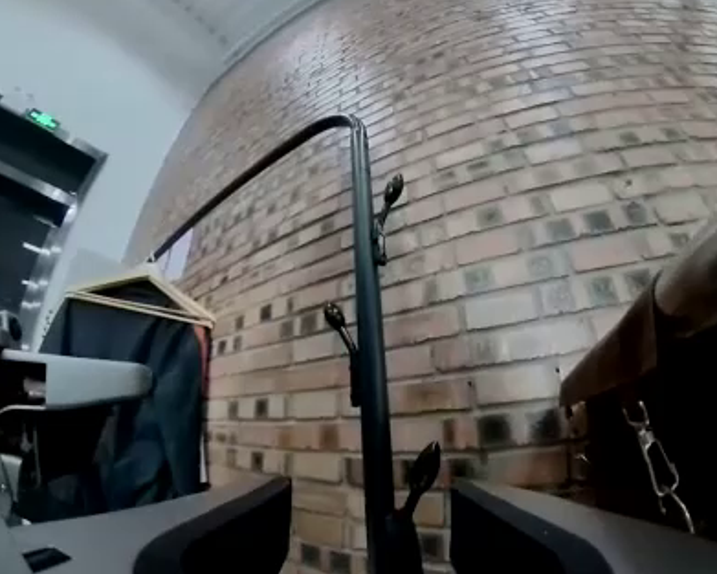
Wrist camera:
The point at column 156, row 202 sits 1.988 metres from the camera.
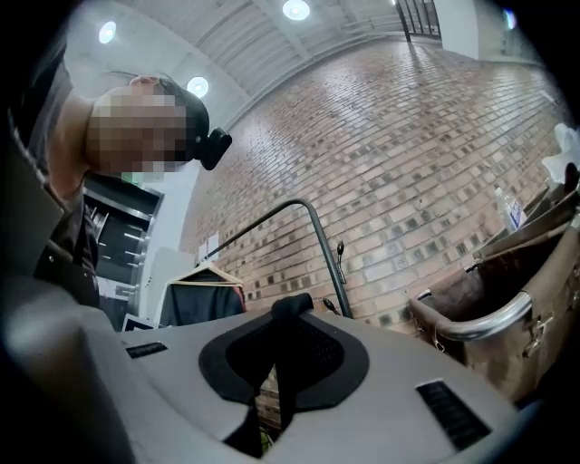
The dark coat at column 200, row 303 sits 0.651 metres from the camera.
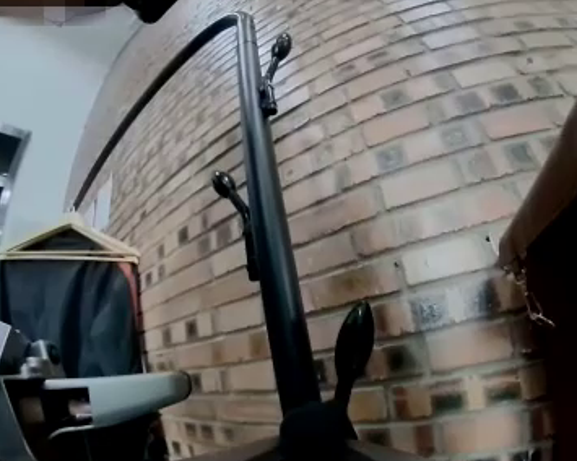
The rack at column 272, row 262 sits 0.155 metres from the camera.
